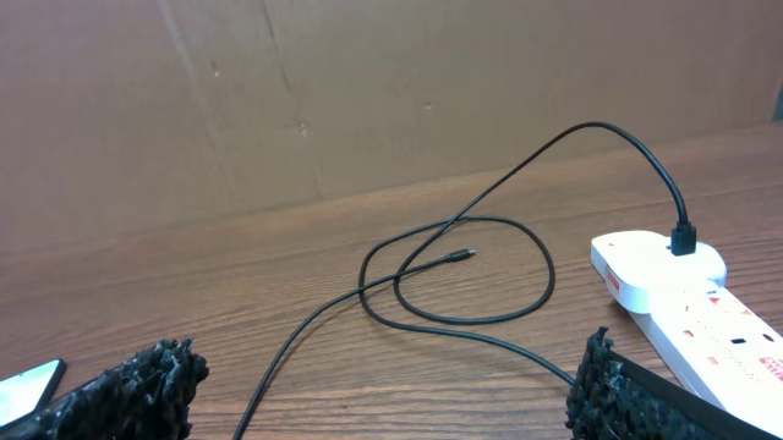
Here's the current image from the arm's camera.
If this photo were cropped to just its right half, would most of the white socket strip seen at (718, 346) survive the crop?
yes
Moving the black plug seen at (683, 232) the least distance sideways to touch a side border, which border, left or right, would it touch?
right
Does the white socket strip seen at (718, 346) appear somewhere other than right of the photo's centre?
no
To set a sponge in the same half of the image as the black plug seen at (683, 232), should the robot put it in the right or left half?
right
